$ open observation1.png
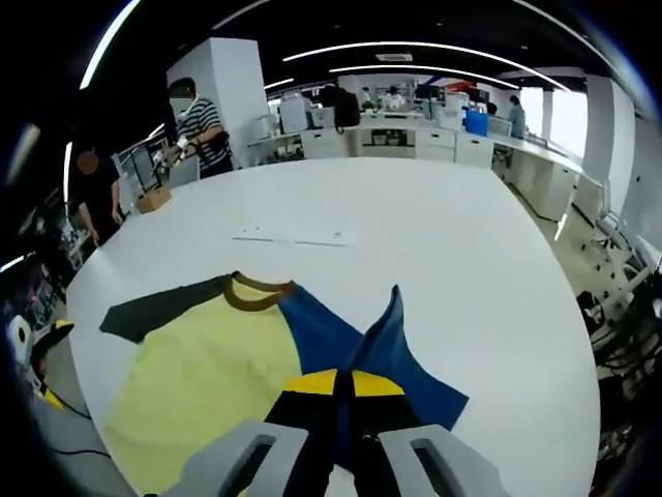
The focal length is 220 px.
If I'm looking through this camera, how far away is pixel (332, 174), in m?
0.698 m
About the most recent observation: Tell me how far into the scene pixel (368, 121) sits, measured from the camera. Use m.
2.226 m
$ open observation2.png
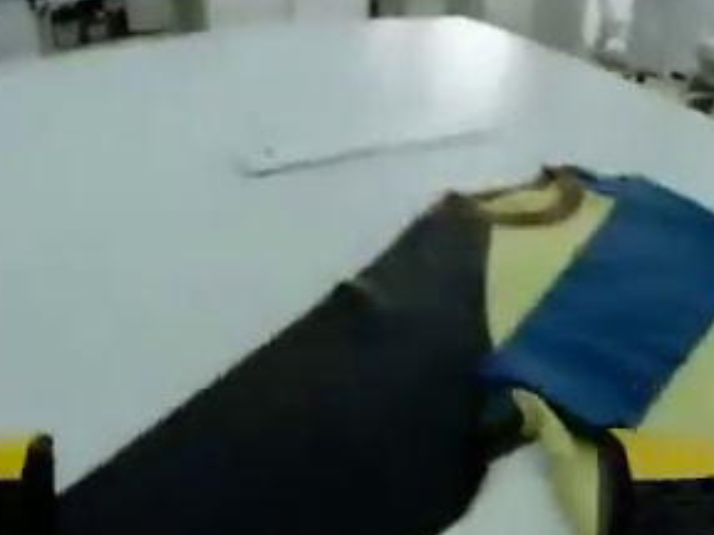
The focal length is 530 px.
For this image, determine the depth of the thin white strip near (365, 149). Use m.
0.479 m
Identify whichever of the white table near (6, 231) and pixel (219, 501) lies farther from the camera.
The white table near (6, 231)
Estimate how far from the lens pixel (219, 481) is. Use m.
0.204 m
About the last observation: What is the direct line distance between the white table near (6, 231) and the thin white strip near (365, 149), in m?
0.323 m
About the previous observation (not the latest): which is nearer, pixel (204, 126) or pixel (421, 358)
Pixel (421, 358)
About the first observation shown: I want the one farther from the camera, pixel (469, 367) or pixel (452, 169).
Pixel (452, 169)
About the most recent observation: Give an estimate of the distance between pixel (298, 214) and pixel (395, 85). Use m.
0.338 m
